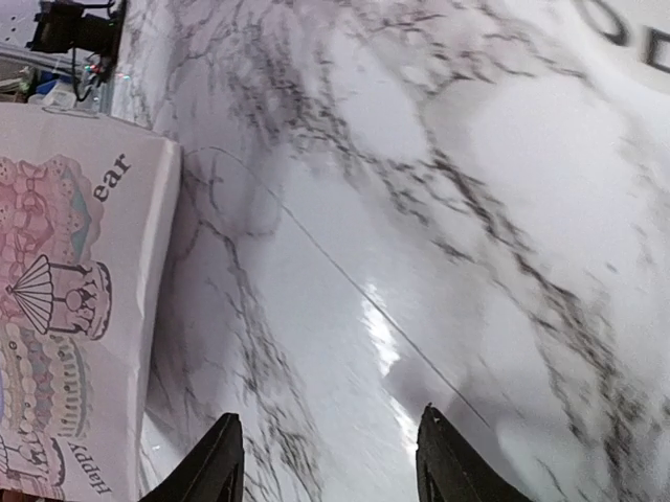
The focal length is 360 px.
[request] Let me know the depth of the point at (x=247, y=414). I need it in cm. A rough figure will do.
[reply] From where the picture was taken, the point at (x=247, y=414) is about 16 cm away.
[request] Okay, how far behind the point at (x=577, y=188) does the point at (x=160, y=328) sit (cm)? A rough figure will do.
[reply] The offset in depth of the point at (x=160, y=328) relative to the point at (x=577, y=188) is 14 cm.
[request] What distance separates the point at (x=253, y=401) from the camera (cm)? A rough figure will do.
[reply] Looking through the camera, the point at (x=253, y=401) is about 15 cm away.
